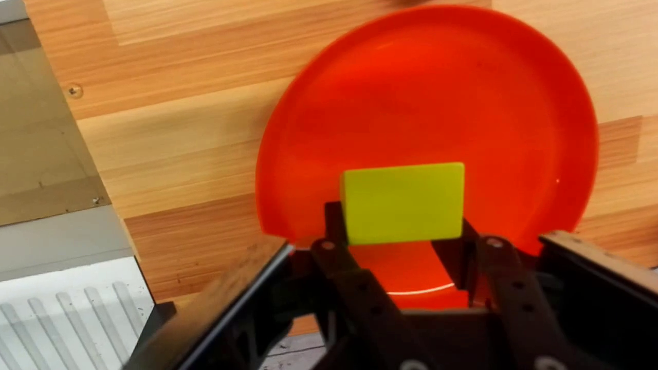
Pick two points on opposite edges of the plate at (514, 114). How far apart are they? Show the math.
Real size ≈ 17.2 cm
Edge pixels: (270, 118), (597, 135)
Size in pixels = sqrt((597 - 270)^2 + (135 - 118)^2) = 327 px
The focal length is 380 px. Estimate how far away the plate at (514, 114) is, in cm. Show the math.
Depth = focal length * real size / size in pixels = 380 * 17.2 / 327 = 20.0 cm
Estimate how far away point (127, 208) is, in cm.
22.3
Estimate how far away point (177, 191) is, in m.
0.221
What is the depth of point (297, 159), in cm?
21.4
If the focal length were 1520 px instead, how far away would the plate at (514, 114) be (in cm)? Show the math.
Depth = focal length * real size / size in pixels = 1520 * 17.2 / 327 = 80.0 cm
